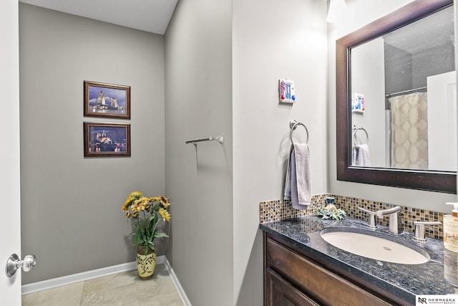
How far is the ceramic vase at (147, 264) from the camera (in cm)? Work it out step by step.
Endpoints: (147, 246), (144, 279)
Real size ~ 32.8 cm
Size in pixels = sqrt((147 - 144)**2 + (279 - 246)**2) = 33 px
Focal length ~ 230 px
Distance = focal length * real size / size in pixels = 230 * 32.8 / 33 = 228.6 cm
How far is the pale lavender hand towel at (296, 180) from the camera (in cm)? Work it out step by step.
Endpoints: (297, 142), (297, 209)
Real size ~ 37.2 cm
Size in pixels = 209 - 142 = 67 px
Distance = focal length * real size / size in pixels = 230 * 37.2 / 67 = 127.7 cm
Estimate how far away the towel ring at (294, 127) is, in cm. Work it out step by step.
Endpoints: (292, 119), (292, 143)
Real size ~ 14.3 cm
Size in pixels = 143 - 119 = 24 px
Distance = focal length * real size / size in pixels = 230 * 14.3 / 24 = 137.0 cm
